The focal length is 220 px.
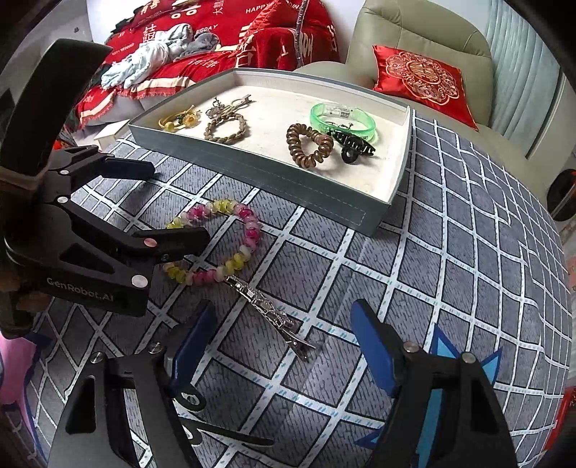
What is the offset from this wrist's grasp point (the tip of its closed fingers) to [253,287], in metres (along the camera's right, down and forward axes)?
(-0.018, -0.012, 0.000)

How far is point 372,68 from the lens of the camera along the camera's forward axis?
683mm

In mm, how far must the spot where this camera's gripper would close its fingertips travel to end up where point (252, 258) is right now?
36

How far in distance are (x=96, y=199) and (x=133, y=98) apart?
134.0cm

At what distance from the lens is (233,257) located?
133 mm

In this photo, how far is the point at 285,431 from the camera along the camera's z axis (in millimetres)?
87

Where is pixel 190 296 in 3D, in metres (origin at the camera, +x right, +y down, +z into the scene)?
(-0.057, 0.031, 0.126)

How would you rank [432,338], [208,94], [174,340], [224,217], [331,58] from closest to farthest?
[174,340] < [432,338] < [224,217] < [208,94] < [331,58]

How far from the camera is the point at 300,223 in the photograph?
0.502 feet

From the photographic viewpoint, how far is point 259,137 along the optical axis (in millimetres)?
204

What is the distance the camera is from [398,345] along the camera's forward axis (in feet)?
0.231

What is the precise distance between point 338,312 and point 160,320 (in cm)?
10.9

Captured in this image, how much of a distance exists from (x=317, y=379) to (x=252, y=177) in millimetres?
144

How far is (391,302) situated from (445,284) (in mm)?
52

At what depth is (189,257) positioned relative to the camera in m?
0.139

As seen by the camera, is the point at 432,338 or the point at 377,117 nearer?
the point at 432,338

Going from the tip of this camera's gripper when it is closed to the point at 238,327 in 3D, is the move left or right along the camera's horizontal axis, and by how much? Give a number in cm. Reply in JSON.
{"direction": "left", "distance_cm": 2.6}

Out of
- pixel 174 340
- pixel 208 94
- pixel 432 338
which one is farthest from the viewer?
pixel 208 94

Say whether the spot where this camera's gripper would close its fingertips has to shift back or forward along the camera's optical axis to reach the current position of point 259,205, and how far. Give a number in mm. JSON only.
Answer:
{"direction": "forward", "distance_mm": 33}

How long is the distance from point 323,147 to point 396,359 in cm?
15.4

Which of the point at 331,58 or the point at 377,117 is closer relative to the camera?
the point at 377,117

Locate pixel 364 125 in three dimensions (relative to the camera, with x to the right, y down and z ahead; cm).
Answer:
(9.9, -14.5, 22.6)

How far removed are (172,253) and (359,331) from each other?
10.5cm

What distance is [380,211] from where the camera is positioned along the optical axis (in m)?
0.123

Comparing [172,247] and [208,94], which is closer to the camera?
[172,247]

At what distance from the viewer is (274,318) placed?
0.120 meters

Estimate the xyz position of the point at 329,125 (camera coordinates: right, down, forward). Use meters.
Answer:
(0.047, -0.119, 0.192)
